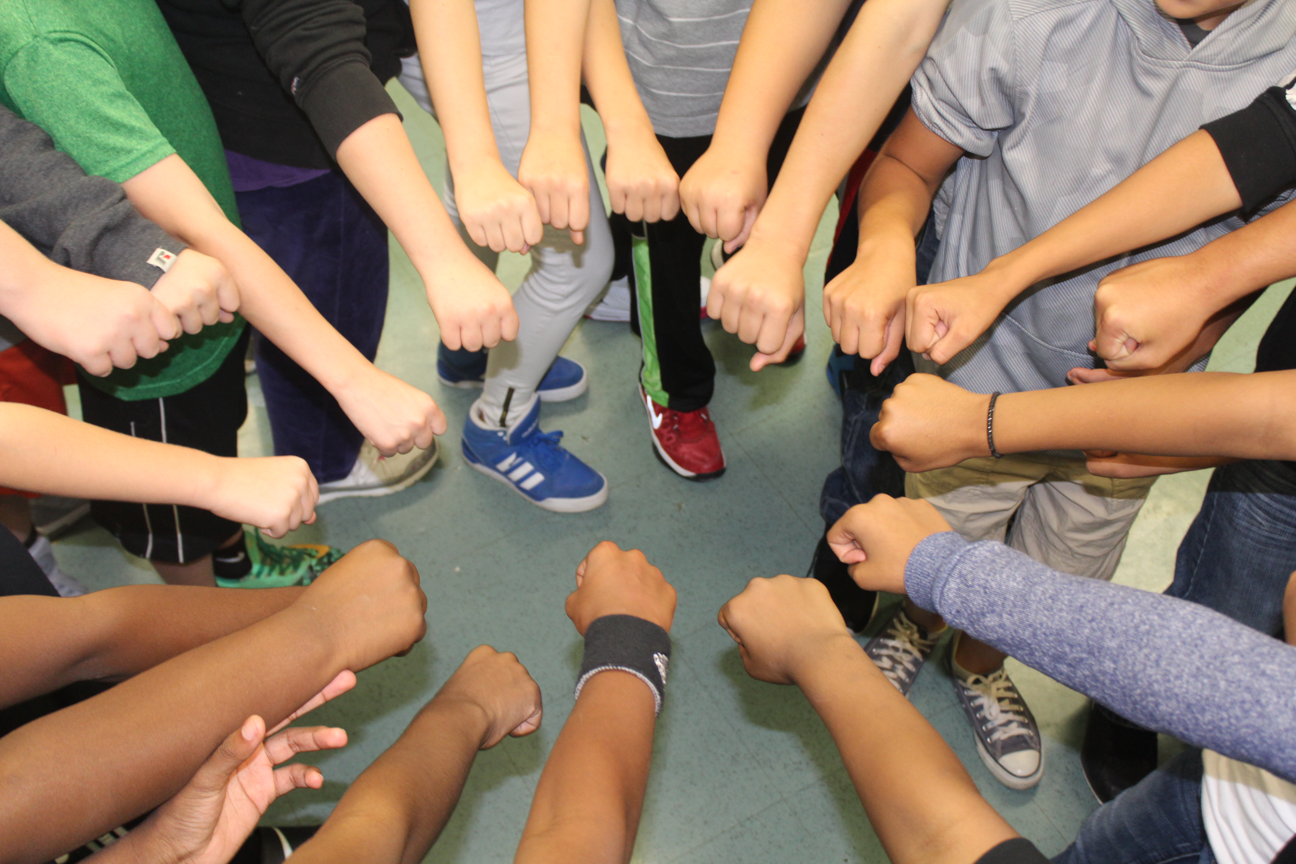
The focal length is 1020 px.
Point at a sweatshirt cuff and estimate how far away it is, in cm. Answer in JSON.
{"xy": [344, 101], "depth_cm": 93.2}
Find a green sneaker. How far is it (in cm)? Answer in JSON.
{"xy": [283, 564], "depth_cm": 131.4}
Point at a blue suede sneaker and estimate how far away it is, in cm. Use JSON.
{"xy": [476, 373], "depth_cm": 154.0}
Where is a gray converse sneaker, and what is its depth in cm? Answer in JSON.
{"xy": [999, 724], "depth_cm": 118.8}
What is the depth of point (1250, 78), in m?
0.823
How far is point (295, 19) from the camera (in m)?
0.920
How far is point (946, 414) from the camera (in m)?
0.906
